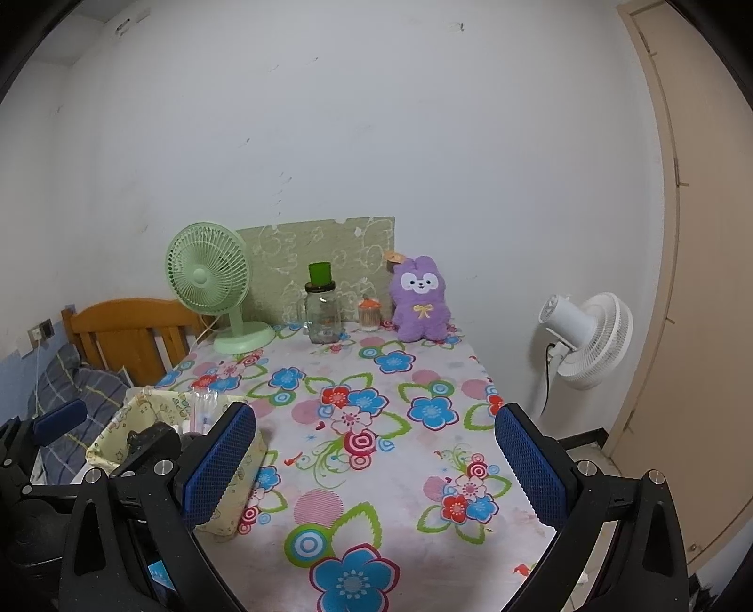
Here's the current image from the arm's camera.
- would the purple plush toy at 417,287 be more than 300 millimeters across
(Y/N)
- N
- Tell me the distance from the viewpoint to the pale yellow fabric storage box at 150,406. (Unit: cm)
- Looks like 33.1 centimeters.
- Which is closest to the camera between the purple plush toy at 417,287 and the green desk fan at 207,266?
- Going with the green desk fan.
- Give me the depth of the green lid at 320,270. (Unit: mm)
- Depth: 641 millimeters.
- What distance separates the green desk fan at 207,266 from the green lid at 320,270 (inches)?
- Best guess: 10.0 inches.
